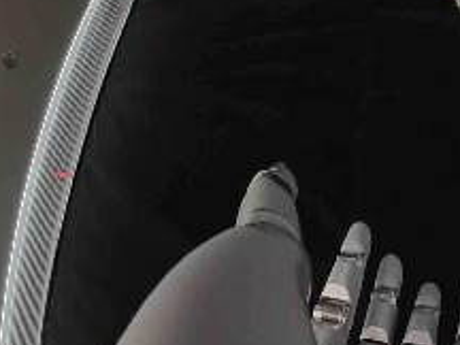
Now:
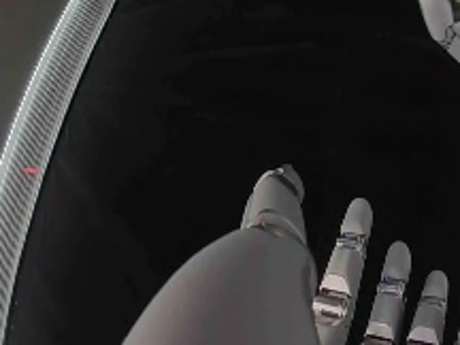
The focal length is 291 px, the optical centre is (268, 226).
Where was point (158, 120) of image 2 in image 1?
[186, 115]
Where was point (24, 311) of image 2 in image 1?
[60, 312]
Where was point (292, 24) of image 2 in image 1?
[316, 9]
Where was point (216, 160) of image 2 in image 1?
[246, 151]
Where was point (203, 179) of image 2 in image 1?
[234, 171]
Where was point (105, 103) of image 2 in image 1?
[131, 102]
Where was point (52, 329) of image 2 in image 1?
[89, 327]
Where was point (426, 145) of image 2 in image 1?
[458, 125]
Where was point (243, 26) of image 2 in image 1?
[266, 14]
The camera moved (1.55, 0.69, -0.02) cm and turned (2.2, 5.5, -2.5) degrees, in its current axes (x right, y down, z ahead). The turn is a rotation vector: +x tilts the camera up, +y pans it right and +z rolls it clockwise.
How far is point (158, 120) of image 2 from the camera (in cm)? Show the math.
Same point in image 1: (186, 115)
Lens distortion: too large to triangulate
Estimated depth ≈ 90.5 cm
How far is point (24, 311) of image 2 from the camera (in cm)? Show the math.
Same point in image 1: (60, 312)
Lens distortion: too large to triangulate
Estimated depth ≈ 91.3 cm
